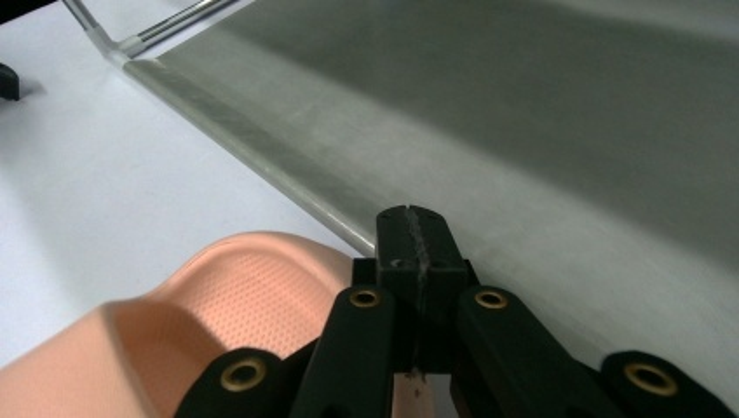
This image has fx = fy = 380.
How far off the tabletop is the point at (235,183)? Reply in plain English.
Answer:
Relative to the tabletop, the height of the point at (235,183) is 0.0 inches.
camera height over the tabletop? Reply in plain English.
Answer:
The lens's height over the tabletop is 5.3 inches.
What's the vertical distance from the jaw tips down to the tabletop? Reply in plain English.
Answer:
To bring its tips level with the tabletop, the hand must descend 1.5 inches.
